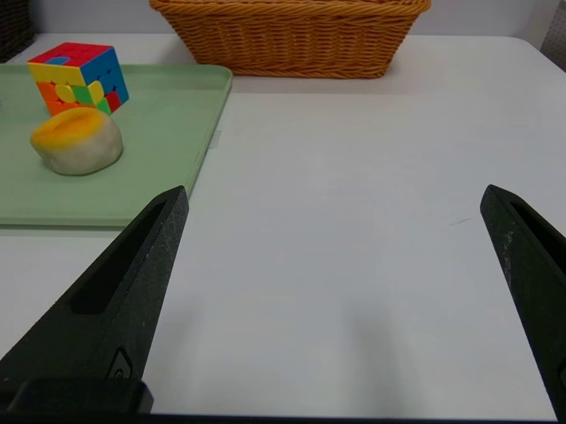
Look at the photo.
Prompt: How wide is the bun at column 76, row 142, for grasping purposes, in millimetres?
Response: 61

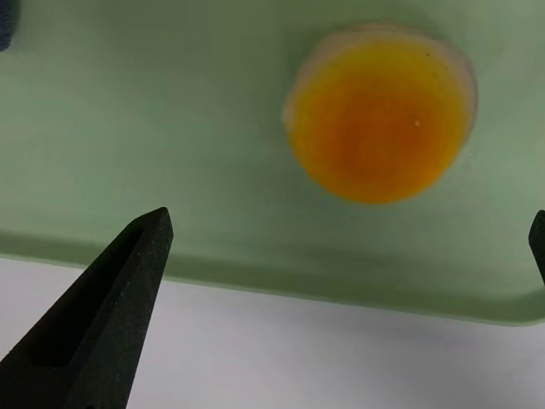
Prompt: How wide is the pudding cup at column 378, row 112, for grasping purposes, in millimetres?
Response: 55

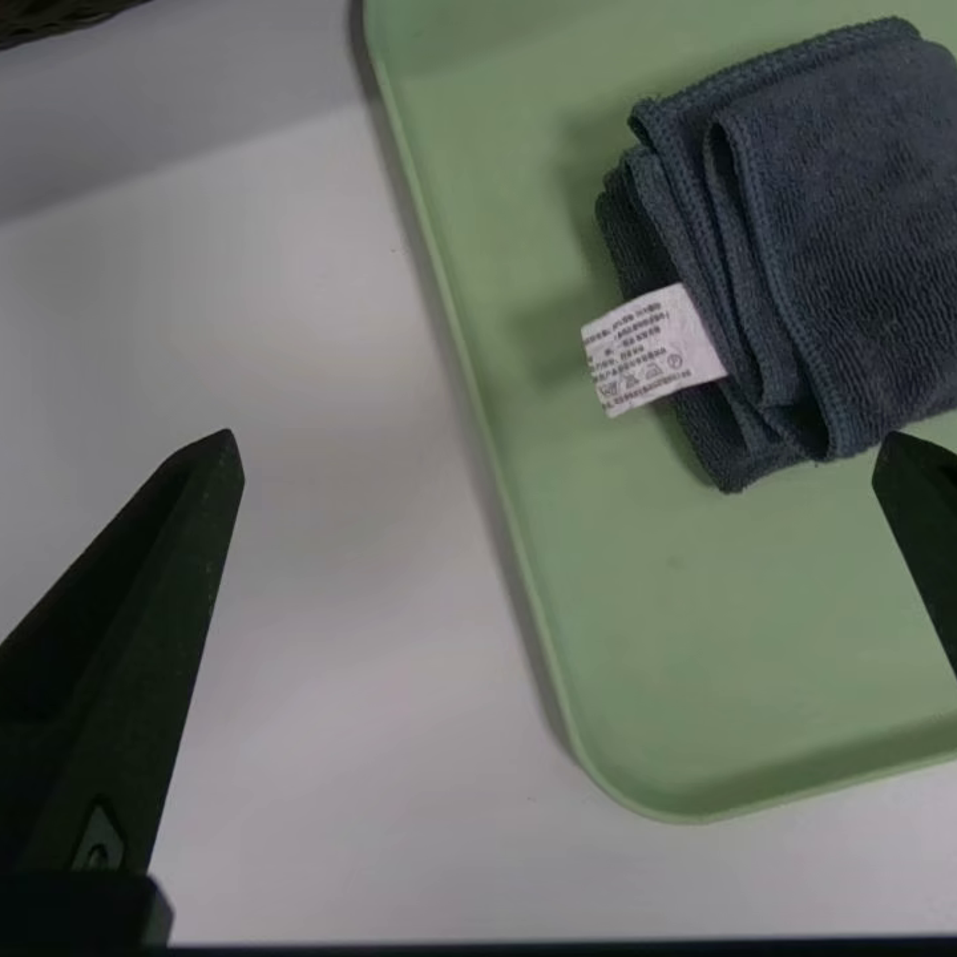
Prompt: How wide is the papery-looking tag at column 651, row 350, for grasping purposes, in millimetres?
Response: 30

